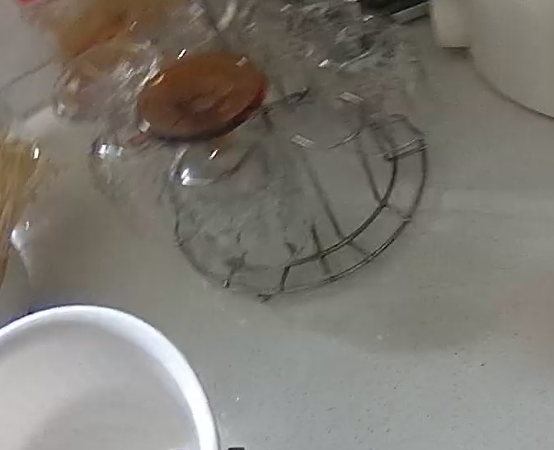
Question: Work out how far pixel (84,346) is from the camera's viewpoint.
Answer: roughly 0.172 m

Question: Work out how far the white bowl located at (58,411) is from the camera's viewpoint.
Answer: roughly 0.177 m

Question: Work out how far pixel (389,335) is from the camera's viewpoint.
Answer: roughly 0.313 m

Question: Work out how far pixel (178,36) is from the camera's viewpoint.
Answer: roughly 0.313 m

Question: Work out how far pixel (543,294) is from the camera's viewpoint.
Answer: roughly 0.297 m

